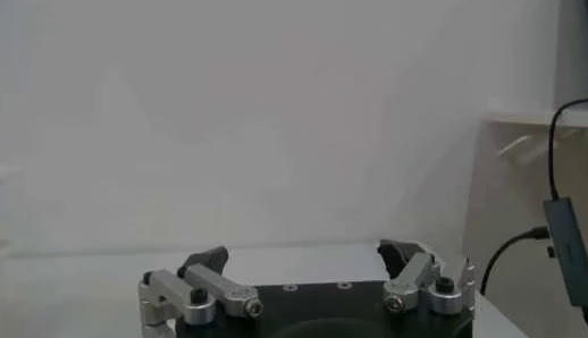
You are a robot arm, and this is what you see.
i need the depth for the point at (438, 108)
A. 0.384 m
B. 0.631 m
B
depth of the point at (526, 292)
A. 0.296 m
B. 0.638 m
B
Does the point at (422, 148) lie beyond 0.37 m of the camera?
A. No
B. Yes
B
Camera distance of the point at (11, 61)?
A. 5.620 m
B. 0.568 m
C. 1.220 m
D. 2.618 m
B
Work out how far the point at (292, 30) is from the camera's viewpoint.
A. 0.590 m
B. 0.290 m
A
What depth does the camera see the point at (91, 45) at?
A. 0.298 m
B. 0.572 m
B
In this picture, how far from the camera is the point at (269, 152)?
A. 0.625 m
B. 0.285 m
C. 1.374 m
D. 3.018 m
A
